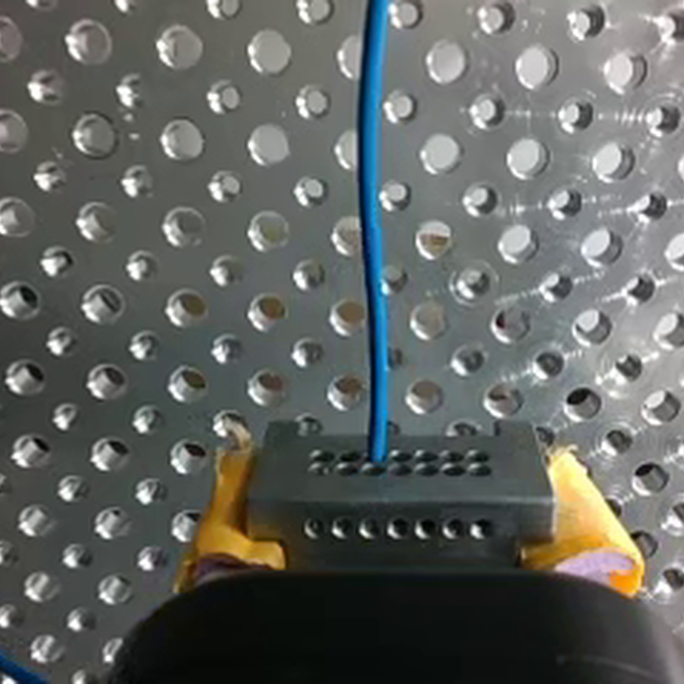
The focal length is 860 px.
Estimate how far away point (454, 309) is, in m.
0.211
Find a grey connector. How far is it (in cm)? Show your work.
Location: (406, 477)
Endpoints: (249, 495), (551, 495)
Apparent span = 551 - 249 = 302 px
Physical span ≈ 4.3 cm
Distance from the camera = focal length · physical span / apparent span = 860 · 4.3 / 302 = 12.2 cm
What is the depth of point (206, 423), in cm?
22.0
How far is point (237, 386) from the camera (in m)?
0.217
